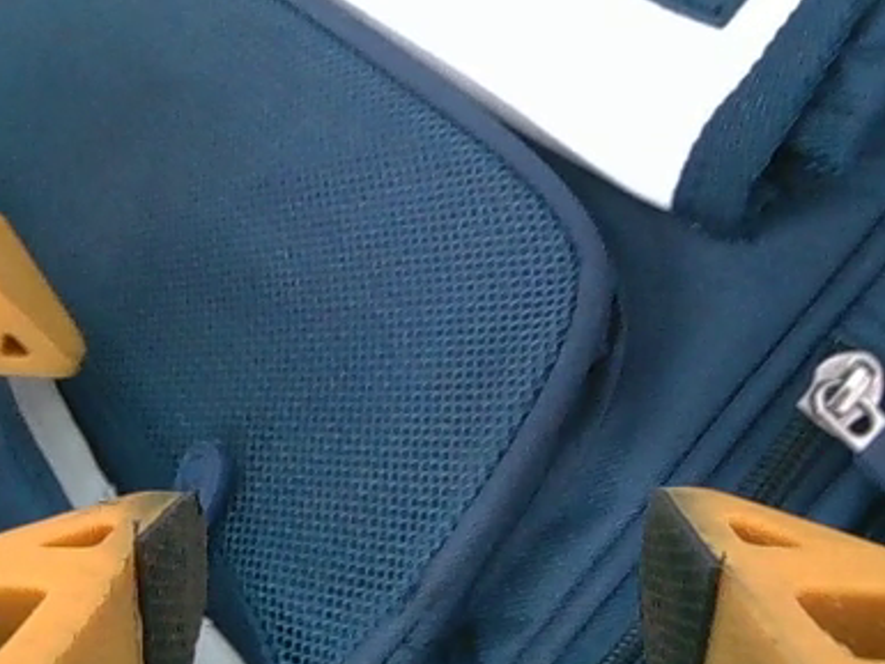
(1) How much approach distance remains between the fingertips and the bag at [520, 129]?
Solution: Estimated 3.6in.
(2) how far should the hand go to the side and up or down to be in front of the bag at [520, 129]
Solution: Move 0.7in to the right and 0.3in up to align with the bag at [520, 129].
